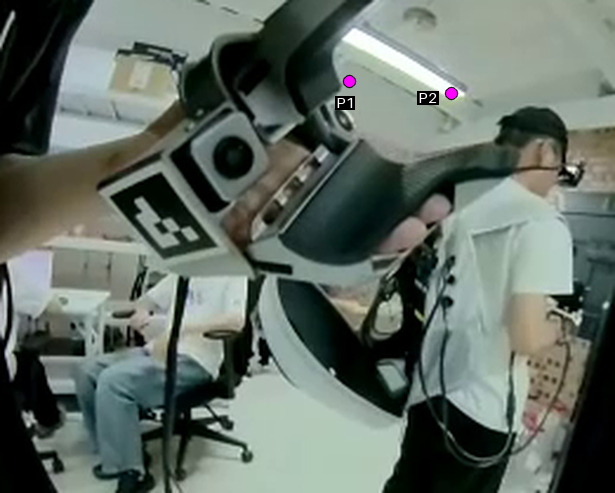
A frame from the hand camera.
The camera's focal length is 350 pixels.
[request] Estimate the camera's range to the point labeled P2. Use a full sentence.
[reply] The range from the camera to the point labeled P2 is 2.66 meters.
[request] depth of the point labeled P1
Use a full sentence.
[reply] The depth of the point labeled P1 is 3.46 meters.
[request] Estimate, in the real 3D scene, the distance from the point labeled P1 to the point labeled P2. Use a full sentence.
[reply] A straight line from the point labeled P1 to the point labeled P2 would be 1.10 meters long.
